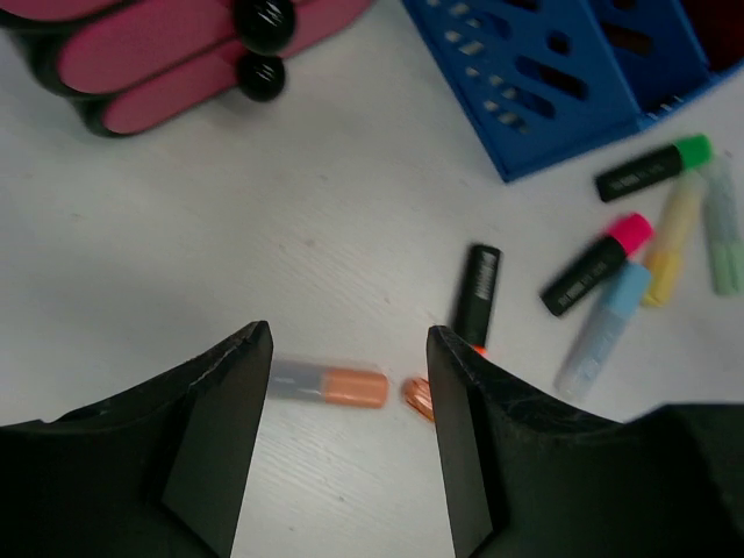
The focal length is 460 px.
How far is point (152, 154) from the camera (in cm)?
28.6
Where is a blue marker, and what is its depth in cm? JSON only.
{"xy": [602, 330], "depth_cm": 34.9}
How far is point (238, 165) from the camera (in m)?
0.298
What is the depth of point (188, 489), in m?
0.084
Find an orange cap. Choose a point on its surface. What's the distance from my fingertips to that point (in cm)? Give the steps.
Where the fingertips would meet: at (346, 334), depth ≈ 14.9 cm
Orange cap: at (357, 388), depth ≈ 29.8 cm
Ahead = object depth − fingertip depth = 29.8 − 14.9 = 14.9 cm
Right of the fingertips ≈ 0.2 cm
Down from the fingertips ≈ 5.2 cm
Distance = √(ahead² + right² + down²) = √(14.9² + 0.2² + 5.2²) = 15.8 cm
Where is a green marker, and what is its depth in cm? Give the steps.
Pixel: (722, 220)
Edges: (716, 160), (731, 295)
Size in pixels = √((731 − 716)² + (295 − 160)²) = 136 px
True size ≈ 11.5 cm
Distance from the camera = focal length × true size / size in pixels = 460 × 11.5 / 136 = 38.9 cm
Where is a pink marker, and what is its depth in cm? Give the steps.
Pixel: (631, 231)
Edges: (585, 251), (610, 277)
Size in pixels = √((610 − 585)² + (277 − 251)²) = 36 px
True size ≈ 2.7 cm
Distance from the camera = focal length × true size / size in pixels = 460 × 2.7 / 36 = 34.5 cm
